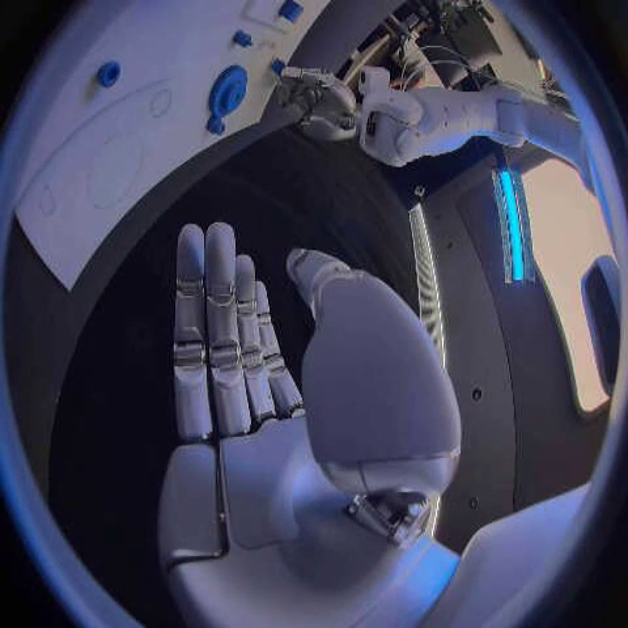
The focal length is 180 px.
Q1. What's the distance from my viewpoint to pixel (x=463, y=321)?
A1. I'd say 109.4 cm.

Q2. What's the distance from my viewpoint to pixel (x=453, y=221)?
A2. I'd say 152.9 cm.

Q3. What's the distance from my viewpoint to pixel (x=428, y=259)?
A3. I'd say 162.5 cm.

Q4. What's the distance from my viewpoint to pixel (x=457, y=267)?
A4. I'd say 131.4 cm.

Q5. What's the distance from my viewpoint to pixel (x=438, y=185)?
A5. I'd say 191.8 cm.

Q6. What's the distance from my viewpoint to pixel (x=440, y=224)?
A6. I'd say 169.6 cm.

